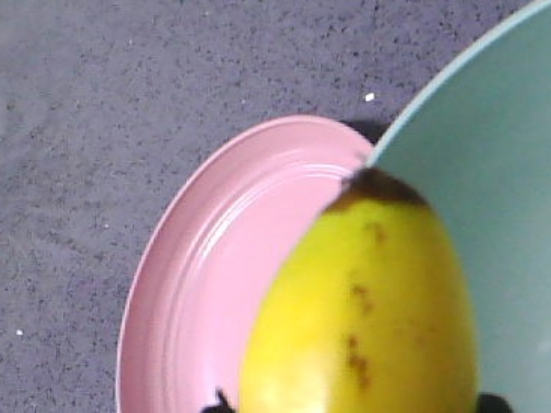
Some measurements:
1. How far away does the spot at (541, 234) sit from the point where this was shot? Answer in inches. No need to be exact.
9 in
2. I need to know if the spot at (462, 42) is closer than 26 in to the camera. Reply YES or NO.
YES
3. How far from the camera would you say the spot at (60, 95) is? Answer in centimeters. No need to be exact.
65 cm
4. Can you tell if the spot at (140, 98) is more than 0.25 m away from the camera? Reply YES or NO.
YES
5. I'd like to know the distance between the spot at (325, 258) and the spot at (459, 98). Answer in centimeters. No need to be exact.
12 cm
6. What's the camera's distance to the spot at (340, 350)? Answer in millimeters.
87 mm
